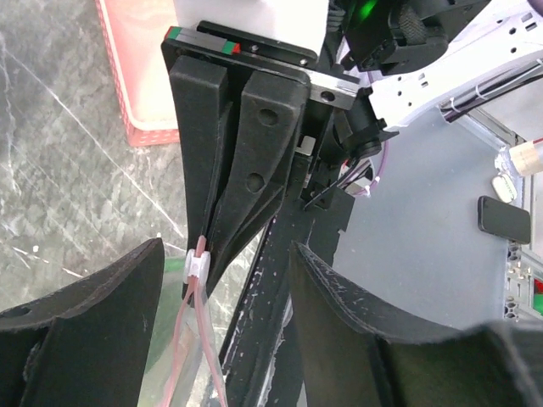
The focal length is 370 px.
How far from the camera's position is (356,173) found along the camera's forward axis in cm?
63.8

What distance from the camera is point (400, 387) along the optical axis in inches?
2.13

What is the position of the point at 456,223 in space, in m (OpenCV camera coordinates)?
(0.353, 0.038, 0.730)

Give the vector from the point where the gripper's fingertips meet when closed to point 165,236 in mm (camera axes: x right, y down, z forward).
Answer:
(-121, 26, 323)

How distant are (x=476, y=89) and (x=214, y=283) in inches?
29.70

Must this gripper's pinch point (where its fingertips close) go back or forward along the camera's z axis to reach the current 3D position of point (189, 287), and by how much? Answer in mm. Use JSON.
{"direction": "forward", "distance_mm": 31}

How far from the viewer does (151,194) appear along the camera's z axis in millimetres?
477

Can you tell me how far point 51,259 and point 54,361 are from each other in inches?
16.13

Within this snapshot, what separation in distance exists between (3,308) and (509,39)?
60.2cm

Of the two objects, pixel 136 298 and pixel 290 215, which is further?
pixel 290 215

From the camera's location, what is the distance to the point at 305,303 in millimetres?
108

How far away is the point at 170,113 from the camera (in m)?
0.518

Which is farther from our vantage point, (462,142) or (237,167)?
(462,142)

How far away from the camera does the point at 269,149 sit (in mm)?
147

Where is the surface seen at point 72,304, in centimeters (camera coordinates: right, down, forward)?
(-4.5, 2.3, 7.8)

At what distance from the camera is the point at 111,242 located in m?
0.438

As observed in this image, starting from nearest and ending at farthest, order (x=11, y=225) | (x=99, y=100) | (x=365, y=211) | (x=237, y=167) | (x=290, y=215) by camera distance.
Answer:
(x=237, y=167) < (x=11, y=225) < (x=99, y=100) < (x=290, y=215) < (x=365, y=211)

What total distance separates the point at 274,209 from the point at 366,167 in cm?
47.3

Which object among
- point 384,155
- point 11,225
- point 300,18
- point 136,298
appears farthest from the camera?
point 384,155

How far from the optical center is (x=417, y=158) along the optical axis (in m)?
0.730

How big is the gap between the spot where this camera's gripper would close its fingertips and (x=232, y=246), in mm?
53

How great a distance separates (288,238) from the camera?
1.811 ft

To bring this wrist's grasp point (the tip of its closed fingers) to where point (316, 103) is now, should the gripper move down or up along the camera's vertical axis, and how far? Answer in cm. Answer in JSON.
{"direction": "up", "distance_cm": 6.4}

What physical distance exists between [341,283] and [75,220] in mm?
415

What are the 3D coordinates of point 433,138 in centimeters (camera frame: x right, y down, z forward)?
(32.6, -13.1, 76.8)

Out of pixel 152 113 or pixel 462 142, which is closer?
pixel 152 113

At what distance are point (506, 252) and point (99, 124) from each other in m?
0.793
